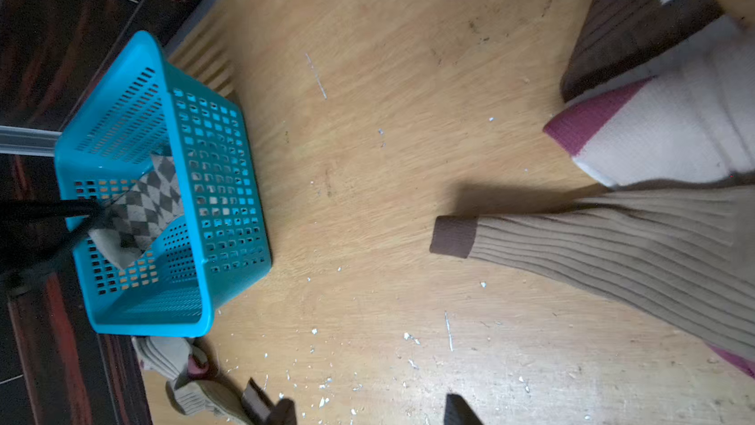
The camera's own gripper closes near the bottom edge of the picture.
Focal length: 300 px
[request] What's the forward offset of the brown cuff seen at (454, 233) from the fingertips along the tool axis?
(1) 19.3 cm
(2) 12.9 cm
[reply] 2
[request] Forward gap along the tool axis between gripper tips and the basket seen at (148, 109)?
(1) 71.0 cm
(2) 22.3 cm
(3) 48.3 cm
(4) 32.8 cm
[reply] 4
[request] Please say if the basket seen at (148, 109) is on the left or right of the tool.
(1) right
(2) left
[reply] 2
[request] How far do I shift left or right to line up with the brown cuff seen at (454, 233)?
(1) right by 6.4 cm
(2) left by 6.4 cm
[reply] 1
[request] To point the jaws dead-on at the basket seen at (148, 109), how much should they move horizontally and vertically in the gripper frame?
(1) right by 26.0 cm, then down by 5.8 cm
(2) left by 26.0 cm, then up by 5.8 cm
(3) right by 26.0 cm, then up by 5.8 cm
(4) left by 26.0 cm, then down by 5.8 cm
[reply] 2
